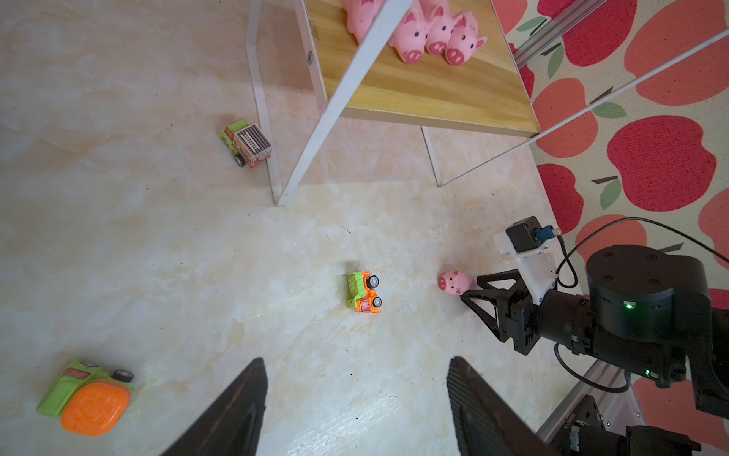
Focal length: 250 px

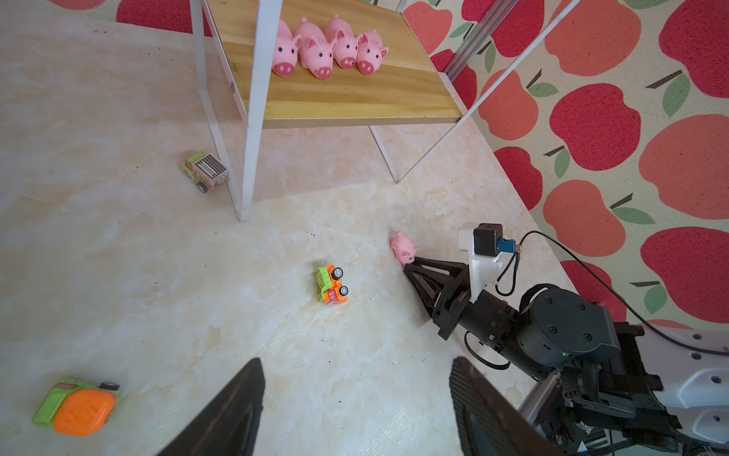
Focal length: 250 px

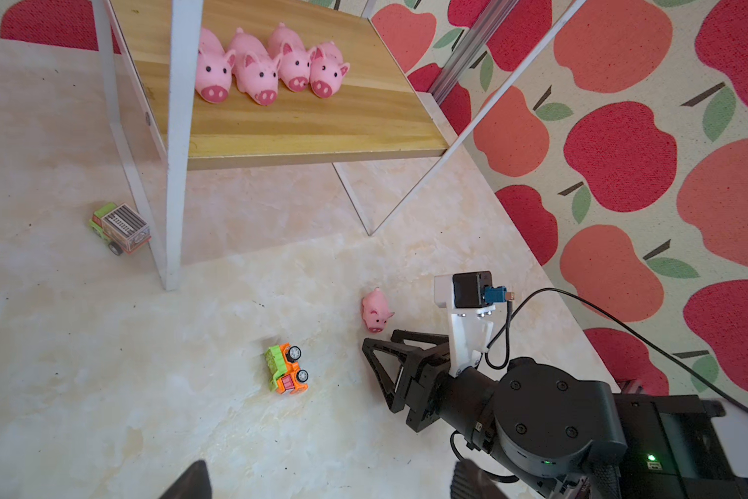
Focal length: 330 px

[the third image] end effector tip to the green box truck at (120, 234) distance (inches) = 11
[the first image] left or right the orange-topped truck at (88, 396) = left
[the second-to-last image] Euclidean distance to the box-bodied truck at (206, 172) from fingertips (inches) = 11
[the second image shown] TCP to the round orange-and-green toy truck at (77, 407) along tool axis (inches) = 2
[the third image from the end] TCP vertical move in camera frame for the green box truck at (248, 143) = up
